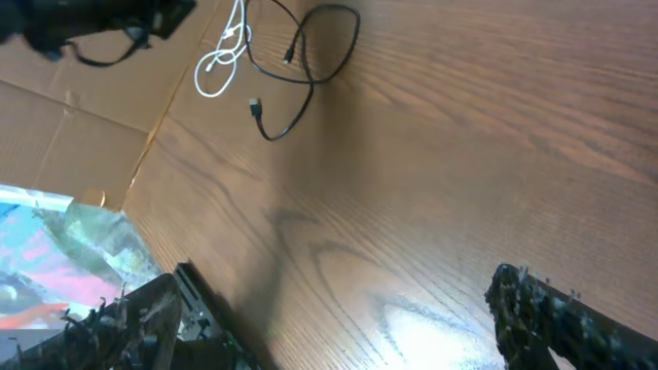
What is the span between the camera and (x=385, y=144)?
420 mm

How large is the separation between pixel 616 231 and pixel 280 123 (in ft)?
1.448

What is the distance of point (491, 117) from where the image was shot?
1.150 feet

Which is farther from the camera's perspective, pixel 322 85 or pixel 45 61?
pixel 45 61

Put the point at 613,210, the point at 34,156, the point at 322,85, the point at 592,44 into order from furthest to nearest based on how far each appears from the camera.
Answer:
the point at 34,156, the point at 322,85, the point at 592,44, the point at 613,210

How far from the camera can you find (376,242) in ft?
1.290

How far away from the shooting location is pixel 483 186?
338mm

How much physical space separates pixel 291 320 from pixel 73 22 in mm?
397

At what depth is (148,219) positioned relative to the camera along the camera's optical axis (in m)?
0.733

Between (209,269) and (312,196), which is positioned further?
(209,269)

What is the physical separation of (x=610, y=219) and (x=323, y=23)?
1.543ft

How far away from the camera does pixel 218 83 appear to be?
0.699 m

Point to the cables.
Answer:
(308, 46)

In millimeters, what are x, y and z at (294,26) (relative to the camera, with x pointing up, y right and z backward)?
(281, -56, -595)

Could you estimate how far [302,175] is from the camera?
0.491m

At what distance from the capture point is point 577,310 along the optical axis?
0.067m

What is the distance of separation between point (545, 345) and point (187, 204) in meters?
0.660

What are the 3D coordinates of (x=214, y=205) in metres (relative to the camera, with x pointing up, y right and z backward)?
(-0.039, -0.201, -0.600)
